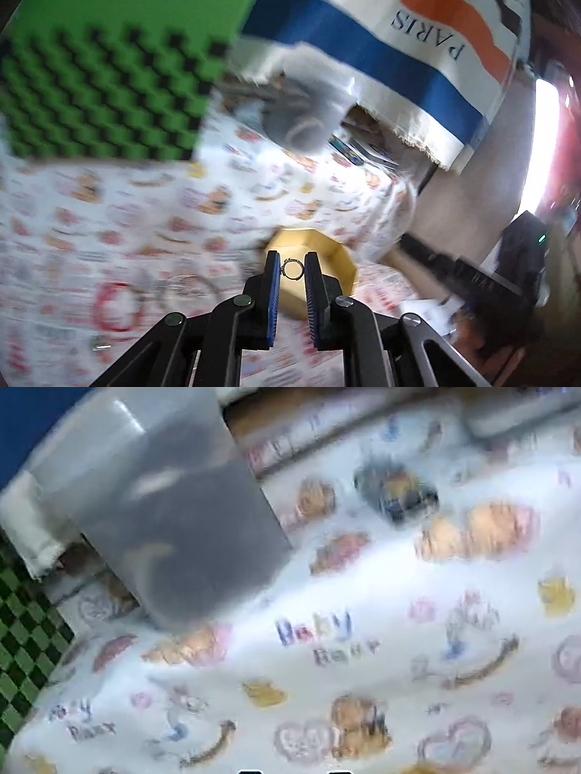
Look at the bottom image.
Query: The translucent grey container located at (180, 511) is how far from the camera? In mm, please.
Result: ~235 mm
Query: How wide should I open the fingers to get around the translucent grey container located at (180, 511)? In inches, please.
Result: ~3.1 in
